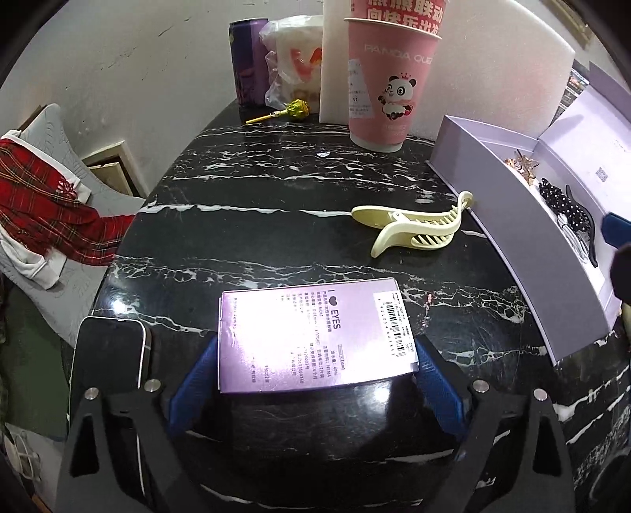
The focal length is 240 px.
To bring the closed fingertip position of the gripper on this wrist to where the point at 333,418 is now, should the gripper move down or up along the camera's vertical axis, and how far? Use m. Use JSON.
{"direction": "down", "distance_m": 0.036}

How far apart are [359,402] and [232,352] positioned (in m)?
0.06

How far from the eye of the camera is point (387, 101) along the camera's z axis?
0.546 ft

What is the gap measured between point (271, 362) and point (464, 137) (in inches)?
8.51

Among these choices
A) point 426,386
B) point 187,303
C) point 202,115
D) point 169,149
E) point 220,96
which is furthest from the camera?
point 169,149

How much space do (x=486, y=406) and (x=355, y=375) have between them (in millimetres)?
56

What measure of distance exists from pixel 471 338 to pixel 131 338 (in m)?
0.20

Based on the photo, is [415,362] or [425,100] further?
[425,100]

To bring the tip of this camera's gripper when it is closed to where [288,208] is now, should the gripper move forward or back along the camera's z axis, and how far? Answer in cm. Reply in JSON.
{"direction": "forward", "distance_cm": 4.0}

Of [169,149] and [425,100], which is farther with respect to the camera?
[169,149]

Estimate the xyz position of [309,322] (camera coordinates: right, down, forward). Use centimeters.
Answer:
(-0.2, 2.5, 10.7)

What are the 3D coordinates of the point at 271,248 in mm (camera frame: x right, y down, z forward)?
(-27, -12, 150)

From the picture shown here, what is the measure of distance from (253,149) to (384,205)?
142 mm

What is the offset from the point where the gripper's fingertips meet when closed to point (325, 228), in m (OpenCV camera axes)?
(0.007, -0.061, 0.029)

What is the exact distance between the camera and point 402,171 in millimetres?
201

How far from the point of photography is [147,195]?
2.187 ft

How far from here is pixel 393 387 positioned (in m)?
0.10

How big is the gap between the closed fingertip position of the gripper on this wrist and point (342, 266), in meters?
0.04

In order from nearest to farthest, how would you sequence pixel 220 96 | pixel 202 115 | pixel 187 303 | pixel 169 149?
pixel 187 303 < pixel 220 96 < pixel 202 115 < pixel 169 149

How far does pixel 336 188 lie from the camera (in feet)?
0.60

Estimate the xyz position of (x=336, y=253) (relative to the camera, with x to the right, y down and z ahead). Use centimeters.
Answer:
(1.3, -0.8, 14.9)

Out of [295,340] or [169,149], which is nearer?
[295,340]

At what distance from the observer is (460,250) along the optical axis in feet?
0.50

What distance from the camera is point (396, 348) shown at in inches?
3.99

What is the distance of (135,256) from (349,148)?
21.5cm

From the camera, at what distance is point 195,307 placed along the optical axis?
0.13 meters

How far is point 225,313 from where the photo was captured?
0.11 metres
